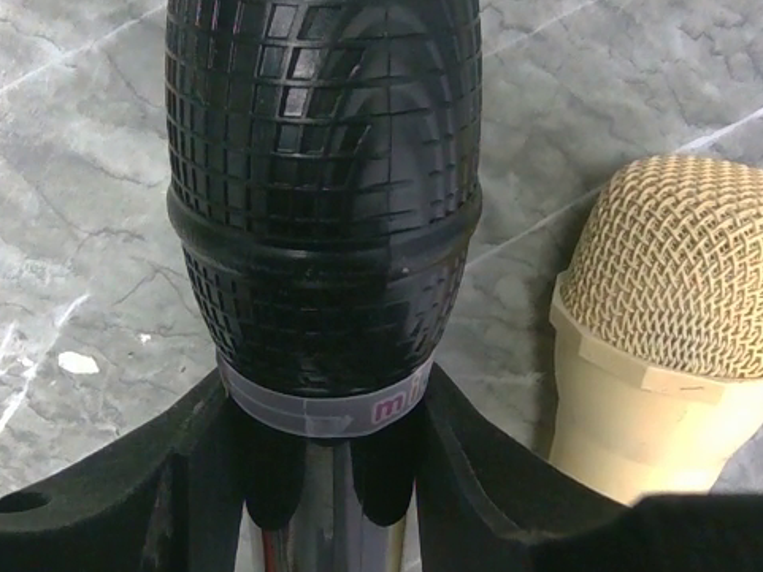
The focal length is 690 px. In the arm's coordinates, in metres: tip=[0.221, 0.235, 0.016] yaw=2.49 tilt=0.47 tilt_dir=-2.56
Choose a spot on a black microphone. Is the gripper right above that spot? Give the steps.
Black microphone: pixel (322, 146)
Going straight down, the gripper lands at: (330, 371)
Gap right in the picture ~ -0.006 m
Gap up in the picture ~ 0.059 m
Picture right, in the arm's axes = (cos(yaw), sin(yaw)) = (cos(2.49), sin(2.49)) = (-0.795, 0.606)
Picture up, in the arm's axes = (-sin(yaw), cos(yaw)) = (-0.606, -0.795)
Move = gap right * picture right + gap up * picture up = -0.006 * (-0.795, 0.606) + 0.059 * (-0.606, -0.795) = (-0.031, -0.051) m
Goal = tip + move = (0.221, 0.235) + (-0.031, -0.051) = (0.190, 0.184) m
Distance to move = sqrt((-0.031)**2 + (-0.051)**2) = 0.060 m
Lined up (within 0.02 m)? 0.060 >= 0.02, so no
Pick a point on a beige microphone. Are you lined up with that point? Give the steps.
Beige microphone: pixel (687, 306)
Going straight down, the gripper lands at: (330, 371)
Gap right in the picture ~ 0.060 m
Gap up in the picture ~ 0.025 m
Picture right, in the arm's axes = (cos(yaw), sin(yaw)) = (cos(2.49), sin(2.49)) = (-0.795, 0.606)
Picture up, in the arm's axes = (-sin(yaw), cos(yaw)) = (-0.606, -0.795)
Move = gap right * picture right + gap up * picture up = 0.060 * (-0.795, 0.606) + 0.025 * (-0.606, -0.795) = (-0.063, 0.016) m
Goal = tip + move = (0.221, 0.235) + (-0.063, 0.016) = (0.158, 0.251) m
Distance to move = sqrt((-0.063)**2 + 0.016**2) = 0.065 m
Lined up (within 0.02 m)? 0.065 >= 0.02, so no
